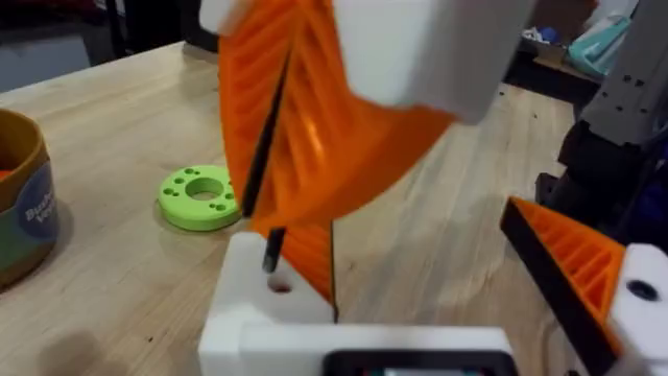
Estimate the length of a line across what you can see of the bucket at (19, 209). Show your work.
Real span ≈ 12.4 cm
Edge pixels: (29, 118), (29, 273)
Span in pixels = 273 − 118 = 155 px
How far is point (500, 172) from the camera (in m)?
0.56
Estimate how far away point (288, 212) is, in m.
0.11
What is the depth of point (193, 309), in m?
0.31
